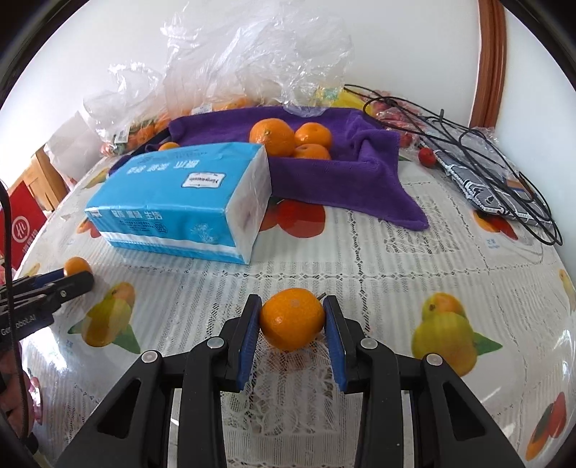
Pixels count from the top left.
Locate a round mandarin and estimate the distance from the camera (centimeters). (292, 319), 9.5cm
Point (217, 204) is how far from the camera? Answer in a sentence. Looking through the camera, point (217, 204) is about 11.3cm away.
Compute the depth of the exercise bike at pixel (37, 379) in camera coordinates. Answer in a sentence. This image doesn't seem to have an exercise bike in it.
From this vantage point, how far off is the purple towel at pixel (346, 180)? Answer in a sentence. From where the picture was taken, the purple towel at pixel (346, 180) is about 17.5cm away.
